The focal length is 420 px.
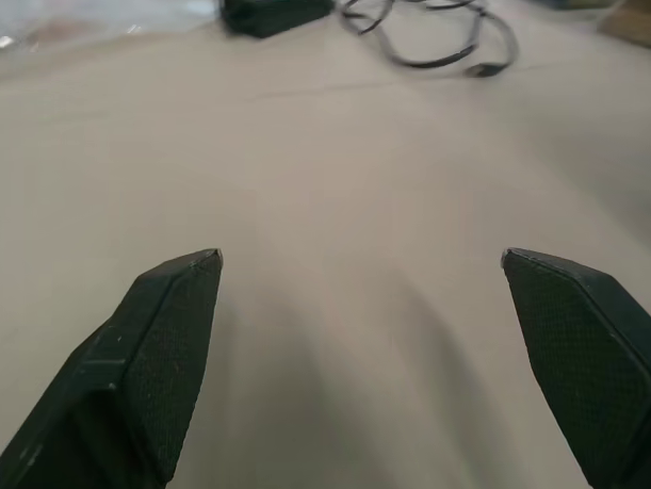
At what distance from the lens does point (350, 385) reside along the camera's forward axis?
121mm

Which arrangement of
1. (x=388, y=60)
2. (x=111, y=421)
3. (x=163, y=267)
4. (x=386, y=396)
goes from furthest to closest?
(x=388, y=60) → (x=386, y=396) → (x=163, y=267) → (x=111, y=421)

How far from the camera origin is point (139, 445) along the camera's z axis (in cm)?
6.1

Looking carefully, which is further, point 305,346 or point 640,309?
point 305,346

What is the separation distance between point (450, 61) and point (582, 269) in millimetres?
278

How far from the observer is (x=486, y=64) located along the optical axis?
0.313 meters

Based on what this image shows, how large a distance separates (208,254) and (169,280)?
2.6cm

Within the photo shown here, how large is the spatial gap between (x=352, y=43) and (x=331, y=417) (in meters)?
0.299

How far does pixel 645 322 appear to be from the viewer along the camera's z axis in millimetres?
65

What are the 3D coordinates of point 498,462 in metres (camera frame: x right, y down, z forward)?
(0.045, 0.057, 0.109)

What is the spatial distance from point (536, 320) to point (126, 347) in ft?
0.252

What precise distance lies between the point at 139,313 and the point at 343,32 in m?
0.341

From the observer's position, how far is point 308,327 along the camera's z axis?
133 mm

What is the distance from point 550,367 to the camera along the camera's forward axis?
8.0cm

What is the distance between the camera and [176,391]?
71 mm

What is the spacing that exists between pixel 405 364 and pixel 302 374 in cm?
3.2

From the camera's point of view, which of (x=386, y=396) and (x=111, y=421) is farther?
(x=386, y=396)

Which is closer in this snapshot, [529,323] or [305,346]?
[529,323]

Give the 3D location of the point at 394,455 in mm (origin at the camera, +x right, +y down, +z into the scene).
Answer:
(18, 55, 109)

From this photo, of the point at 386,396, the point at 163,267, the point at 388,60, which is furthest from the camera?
the point at 388,60

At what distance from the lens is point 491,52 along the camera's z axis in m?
0.331

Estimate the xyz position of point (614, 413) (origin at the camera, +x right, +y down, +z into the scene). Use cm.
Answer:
(4.3, 2.6, 6.3)

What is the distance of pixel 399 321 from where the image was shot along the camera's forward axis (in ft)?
0.453
